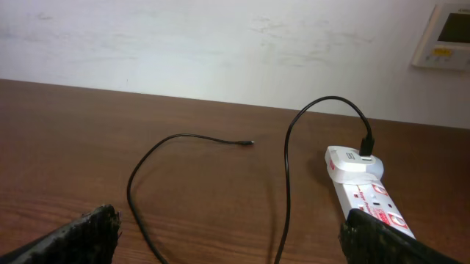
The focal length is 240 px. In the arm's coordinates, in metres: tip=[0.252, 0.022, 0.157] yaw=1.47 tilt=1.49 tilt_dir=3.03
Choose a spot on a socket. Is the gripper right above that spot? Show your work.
Socket: pixel (371, 198)
Going straight down, the gripper lands: below the image
Error right in the image ≈ 0.192 m
Error up in the image ≈ 0.166 m
Image right, in the arm's axes = (cos(yaw), sin(yaw)) = (cos(1.47), sin(1.47)) = (0.101, 0.995)
Image up, in the arm's axes = (-sin(yaw), cos(yaw)) = (-0.995, 0.101)
Move = error right · image right + error up · image up = 0.192 · (0.101, 0.995) + 0.166 · (-0.995, 0.101) = (-0.146, 0.208) m
New position = tip + move = (0.252, 0.022) + (-0.146, 0.208) = (0.106, 0.230) m
Distance to move = √((-0.146)² + 0.208²) = 0.254 m
Lined up (within 0.02 m)? 0.254 ≥ 0.02, so no
